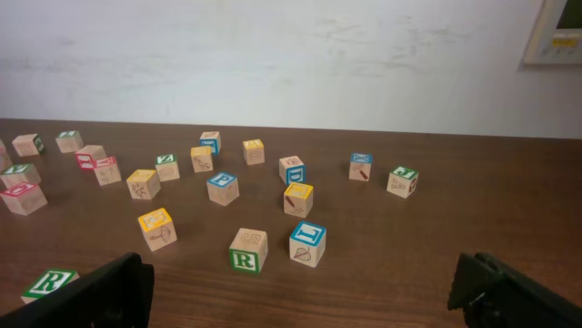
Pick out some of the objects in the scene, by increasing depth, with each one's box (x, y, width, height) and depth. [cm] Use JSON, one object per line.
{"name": "wooden alphabet block", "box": [21, 269, 58, 34], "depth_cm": 26.0}
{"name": "wooden alphabet block", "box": [229, 228, 39, 46], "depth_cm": 28.7}
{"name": "wooden alphabet block", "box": [289, 221, 37, 47], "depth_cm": 29.6}
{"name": "wooden alphabet block", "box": [138, 208, 39, 43], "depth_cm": 32.3}
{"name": "wooden alphabet block", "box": [283, 182, 31, 36], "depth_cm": 36.9}
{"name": "wooden alphabet block", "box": [1, 182, 46, 34], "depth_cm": 38.5}
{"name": "wooden alphabet block", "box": [206, 172, 33, 34], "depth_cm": 39.1}
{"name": "wooden alphabet block", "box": [126, 169, 35, 31], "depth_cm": 40.4}
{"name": "wooden alphabet block", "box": [386, 167, 33, 32], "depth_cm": 40.4}
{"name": "wooden alphabet block", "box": [0, 164, 41, 24], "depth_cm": 42.7}
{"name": "wooden alphabet block", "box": [279, 156, 27, 29], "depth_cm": 43.1}
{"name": "wooden alphabet block", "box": [349, 153, 24, 28], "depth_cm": 44.3}
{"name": "wooden alphabet block", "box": [94, 157, 27, 29], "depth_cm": 44.7}
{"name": "wooden alphabet block", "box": [156, 154, 24, 27], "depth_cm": 44.8}
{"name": "wooden alphabet block", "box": [191, 146, 23, 26], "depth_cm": 47.2}
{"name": "wooden alphabet block", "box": [75, 145, 31, 24], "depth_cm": 48.2}
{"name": "wooden alphabet block", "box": [243, 139, 22, 26], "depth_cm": 49.1}
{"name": "wooden alphabet block", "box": [200, 131, 21, 23], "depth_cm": 52.2}
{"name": "wooden alphabet block", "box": [13, 134, 32, 23], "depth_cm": 53.2}
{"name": "wooden alphabet block", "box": [55, 131, 29, 22], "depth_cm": 54.1}

